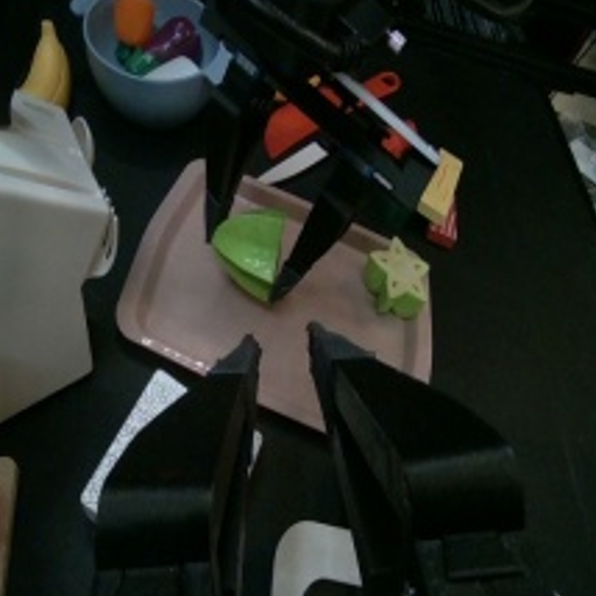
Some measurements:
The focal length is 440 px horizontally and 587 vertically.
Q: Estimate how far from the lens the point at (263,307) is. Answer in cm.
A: around 36.2 centimeters
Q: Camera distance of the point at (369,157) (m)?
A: around 0.235 meters
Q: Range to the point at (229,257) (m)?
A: around 0.330 meters
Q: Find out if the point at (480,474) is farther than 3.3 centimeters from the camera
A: yes
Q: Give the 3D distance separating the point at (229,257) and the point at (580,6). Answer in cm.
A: around 67.6 centimeters
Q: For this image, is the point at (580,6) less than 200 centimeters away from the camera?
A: yes
